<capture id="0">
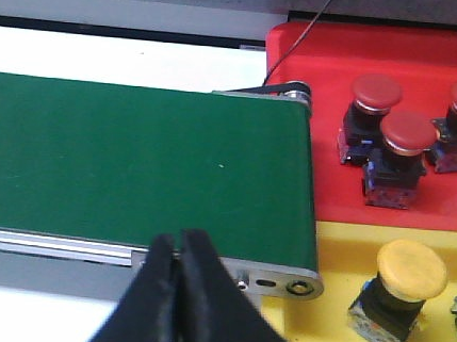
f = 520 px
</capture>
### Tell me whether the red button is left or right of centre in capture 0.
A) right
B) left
A) right

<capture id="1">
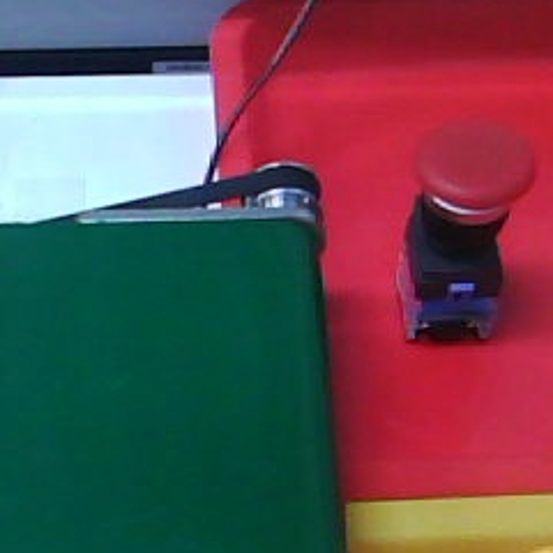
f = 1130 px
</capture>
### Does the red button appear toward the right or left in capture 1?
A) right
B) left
A) right

